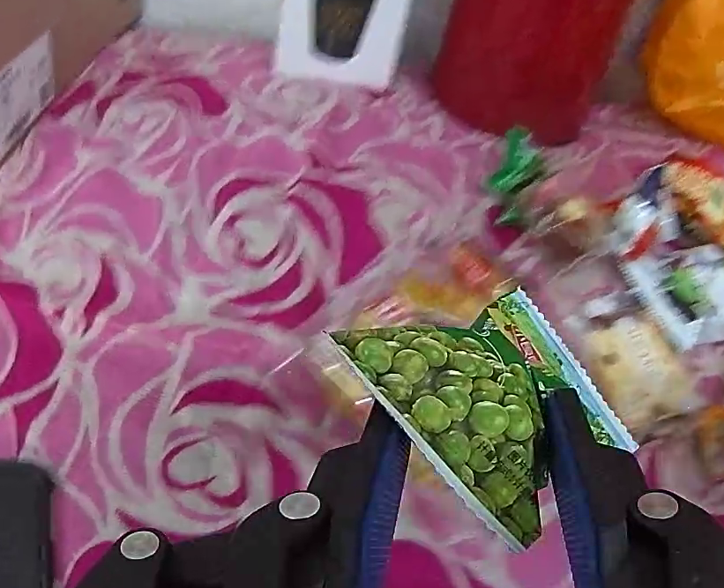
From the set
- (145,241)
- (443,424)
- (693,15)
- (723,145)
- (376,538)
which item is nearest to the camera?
(376,538)

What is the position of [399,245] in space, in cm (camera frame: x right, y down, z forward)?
(2.1, -2.7, 30.4)

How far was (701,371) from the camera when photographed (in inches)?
10.83

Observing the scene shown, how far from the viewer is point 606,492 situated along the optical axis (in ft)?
0.248

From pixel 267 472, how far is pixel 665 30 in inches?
16.16

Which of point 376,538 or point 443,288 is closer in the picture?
point 376,538

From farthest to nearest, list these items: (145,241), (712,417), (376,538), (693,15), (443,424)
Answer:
1. (693,15)
2. (145,241)
3. (712,417)
4. (443,424)
5. (376,538)

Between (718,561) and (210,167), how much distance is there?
323 millimetres

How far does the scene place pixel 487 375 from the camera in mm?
108

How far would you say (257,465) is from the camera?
0.737ft

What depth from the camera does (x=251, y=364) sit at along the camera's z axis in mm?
252

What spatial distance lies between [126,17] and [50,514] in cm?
42.3

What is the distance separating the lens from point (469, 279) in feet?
0.885

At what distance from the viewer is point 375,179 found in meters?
0.331

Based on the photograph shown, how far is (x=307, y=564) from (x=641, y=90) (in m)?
0.534

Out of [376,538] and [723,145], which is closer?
[376,538]

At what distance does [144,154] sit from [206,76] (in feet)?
0.331

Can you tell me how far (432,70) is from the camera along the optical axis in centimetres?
42.2

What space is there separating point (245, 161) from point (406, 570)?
0.812 ft

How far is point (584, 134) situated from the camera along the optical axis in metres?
0.416

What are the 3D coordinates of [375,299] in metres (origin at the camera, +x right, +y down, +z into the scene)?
(0.007, 0.003, 0.281)

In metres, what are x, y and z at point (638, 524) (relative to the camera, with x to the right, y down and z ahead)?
(0.038, 0.035, 0.067)

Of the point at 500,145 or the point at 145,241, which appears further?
the point at 500,145
